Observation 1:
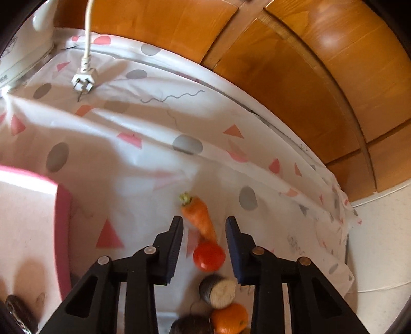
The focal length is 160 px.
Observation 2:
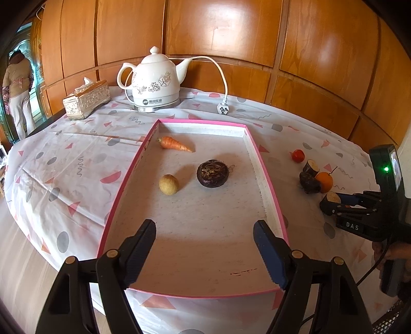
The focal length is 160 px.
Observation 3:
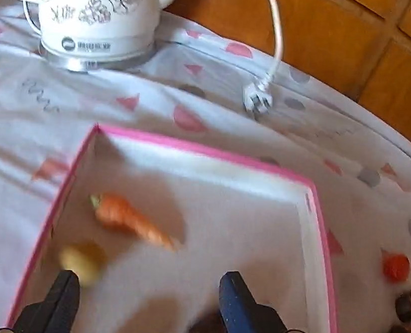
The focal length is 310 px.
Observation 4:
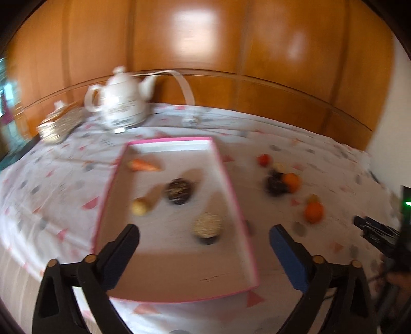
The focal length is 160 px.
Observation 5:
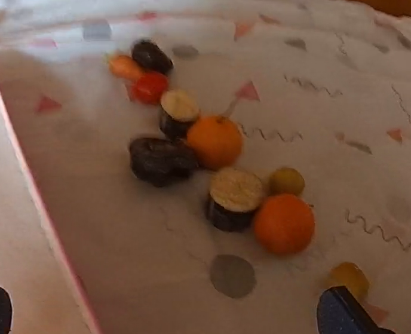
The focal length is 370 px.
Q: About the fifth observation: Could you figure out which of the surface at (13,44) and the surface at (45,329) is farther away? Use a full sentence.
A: Depth comparison of the surface at (13,44) and the surface at (45,329): the farther is the surface at (13,44).
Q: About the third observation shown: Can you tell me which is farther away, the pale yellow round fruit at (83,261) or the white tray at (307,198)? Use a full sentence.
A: Given the pale yellow round fruit at (83,261) and the white tray at (307,198), the farther one from the lens is the white tray.
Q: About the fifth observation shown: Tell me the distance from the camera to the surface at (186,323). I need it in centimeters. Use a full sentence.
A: The range from the camera to the surface at (186,323) is 19.1 cm.
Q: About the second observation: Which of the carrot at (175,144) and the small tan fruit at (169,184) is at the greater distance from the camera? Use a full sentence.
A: Between the carrot at (175,144) and the small tan fruit at (169,184), the more distant from the lens is the carrot.
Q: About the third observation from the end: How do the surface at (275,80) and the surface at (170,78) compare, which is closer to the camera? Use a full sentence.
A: Comparing the surface at (275,80) with the surface at (170,78), the nearer to the camera is the surface at (170,78).
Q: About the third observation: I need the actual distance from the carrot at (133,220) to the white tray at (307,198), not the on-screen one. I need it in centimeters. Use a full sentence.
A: The distance separating the carrot at (133,220) and the white tray at (307,198) is roughly 14.2 cm.
